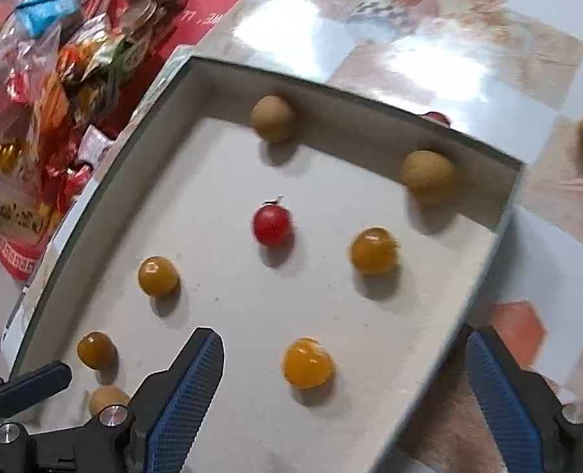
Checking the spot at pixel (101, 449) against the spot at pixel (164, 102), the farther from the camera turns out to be the spot at pixel (164, 102).
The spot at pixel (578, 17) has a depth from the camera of 0.183 metres.
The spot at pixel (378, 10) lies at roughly 0.238 metres from the camera.
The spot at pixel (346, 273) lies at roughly 0.187 metres from the camera.
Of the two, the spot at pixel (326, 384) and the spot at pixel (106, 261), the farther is the spot at pixel (106, 261).
